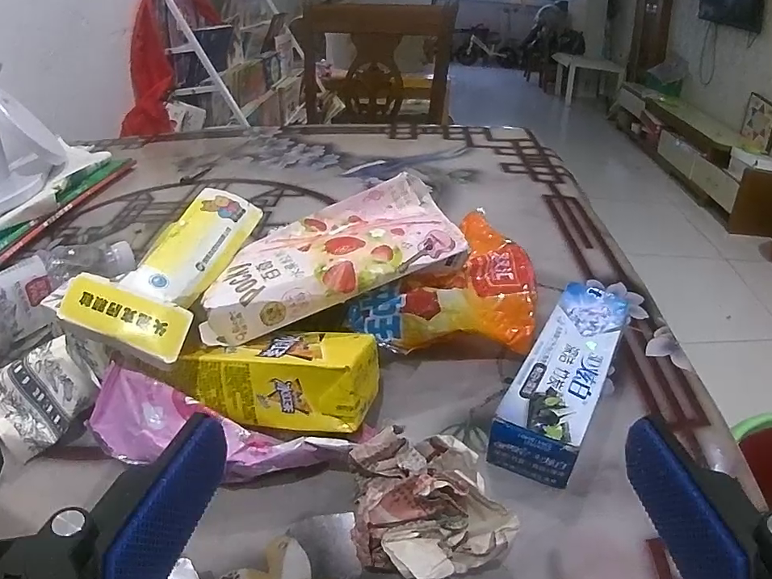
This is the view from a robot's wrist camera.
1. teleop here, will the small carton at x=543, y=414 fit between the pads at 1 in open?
no
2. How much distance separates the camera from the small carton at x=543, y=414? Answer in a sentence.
The depth of the small carton at x=543, y=414 is 9.6 in.
